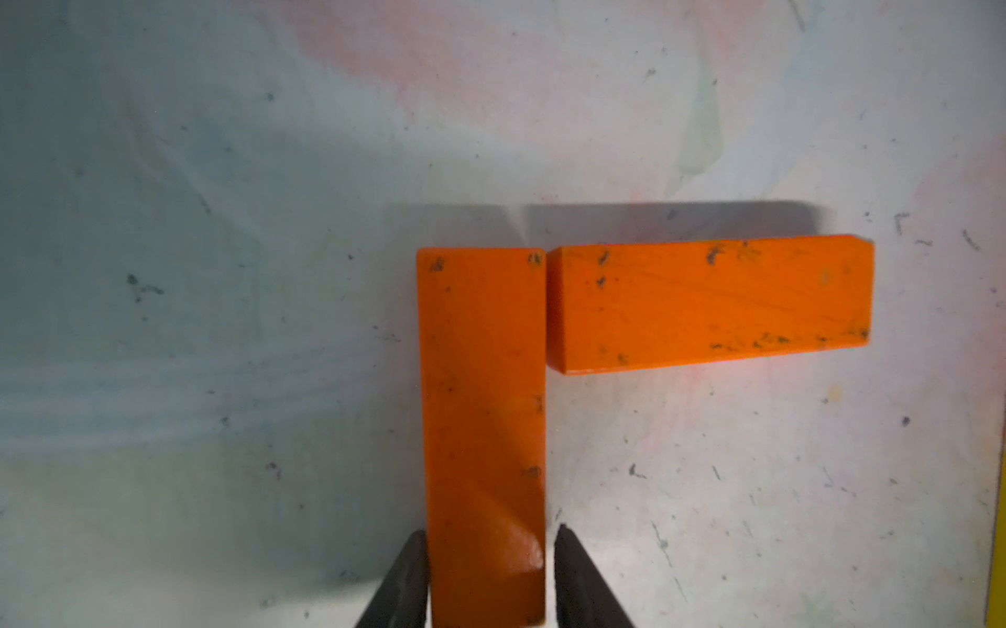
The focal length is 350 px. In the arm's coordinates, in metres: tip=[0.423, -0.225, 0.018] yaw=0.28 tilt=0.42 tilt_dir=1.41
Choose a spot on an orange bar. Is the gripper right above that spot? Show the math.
Orange bar: pixel (501, 465)
Where the gripper would land: (492, 536)
Offset right in the image ≈ -0.001 m
Offset up in the image ≈ 0.024 m
Image right, in the arm's axes = (cos(yaw), sin(yaw)) = (cos(0.28), sin(0.28)) = (0.961, 0.276)
Image up, in the arm's axes = (-sin(yaw), cos(yaw)) = (-0.276, 0.961)
Move = offset right * image right + offset up * image up = -0.001 * (0.961, 0.276) + 0.024 * (-0.276, 0.961) = (-0.008, 0.023) m
Goal = tip + move = (0.423, -0.225) + (-0.008, 0.023) = (0.415, -0.202) m
Distance to move = sqrt((-0.008)^2 + 0.023^2) = 0.024 m
Lined up (within 0.02 m)? 0.024 >= 0.02, so no
